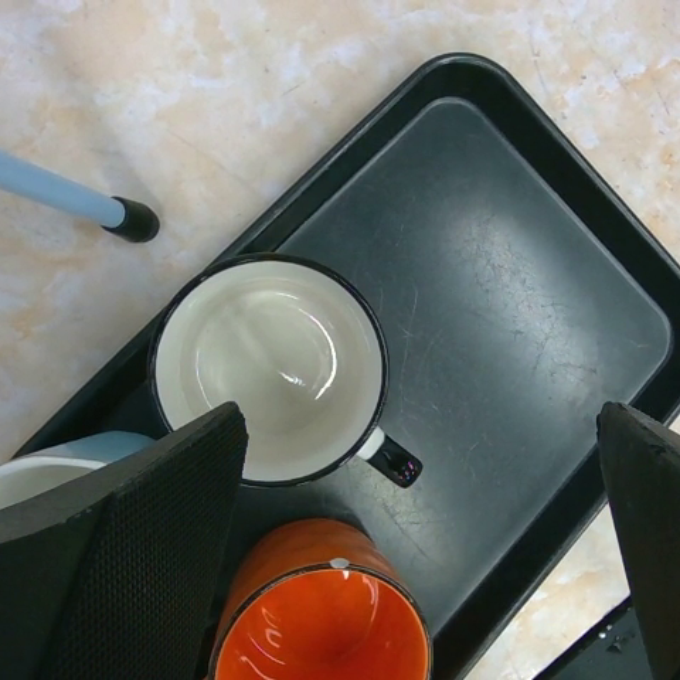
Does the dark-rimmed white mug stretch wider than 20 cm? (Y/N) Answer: N
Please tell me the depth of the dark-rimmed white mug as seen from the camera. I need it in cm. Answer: 24.2
